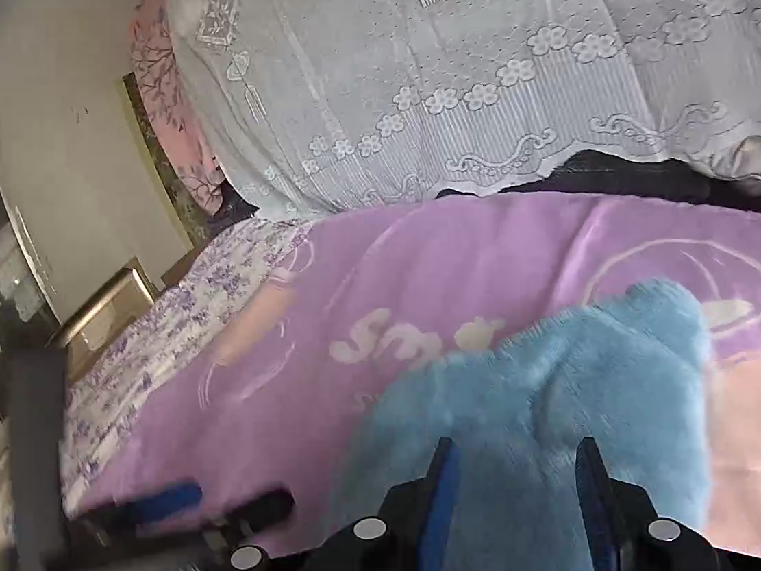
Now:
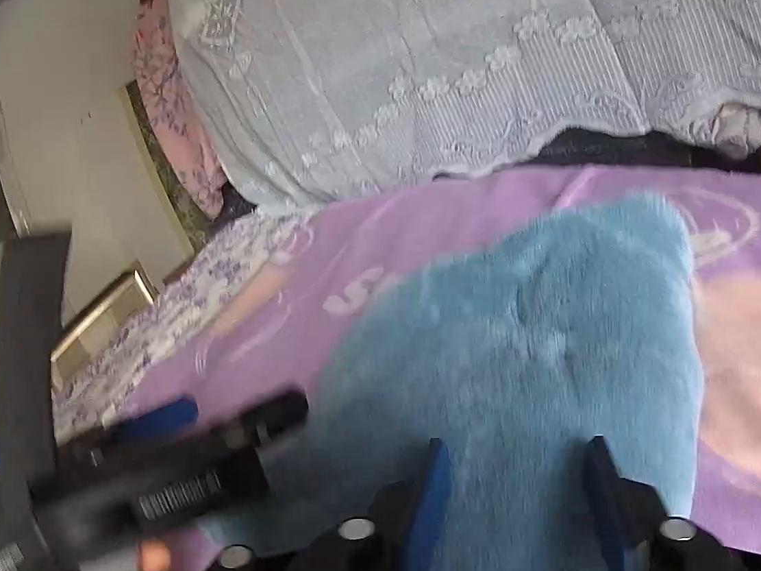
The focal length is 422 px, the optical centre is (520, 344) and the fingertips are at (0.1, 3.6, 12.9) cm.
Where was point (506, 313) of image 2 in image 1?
[520, 424]
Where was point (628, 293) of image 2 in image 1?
[641, 403]
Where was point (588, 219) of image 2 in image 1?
[603, 316]
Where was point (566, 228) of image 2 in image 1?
[581, 329]
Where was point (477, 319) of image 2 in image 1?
[491, 429]
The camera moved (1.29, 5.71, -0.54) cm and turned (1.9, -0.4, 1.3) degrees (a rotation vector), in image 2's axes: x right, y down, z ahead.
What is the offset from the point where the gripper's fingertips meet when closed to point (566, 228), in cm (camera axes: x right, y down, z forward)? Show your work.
Same point in image 1: (581, 329)
Lens distortion: small
Without the rotation = (581, 329) rotated by (-1.9, 0.4, -1.3) degrees = (584, 342)
Parallax in y = 342 - 228 = 114 px
Pixels from centre = 342 - 344 = -2 px
Depth = (focal length * move down - pixels from centre * move ahead) / parallax = (422 * 5.71 - (-2) * (-0.54)) / 114 = (2409.62 - 1.08) / 114 = 2408.54 / 114 = 21.1 cm
Right of the camera ~ 2.4 cm
Down from the camera ~ -6.0 cm
Offset = (right, down, depth) - fingertips = (2.4, -6.0, 21.1) - (0.1, 3.6, 12.9) = (2.3, -9.6, 8.2) cm
Is that point where the fingertips would close? no
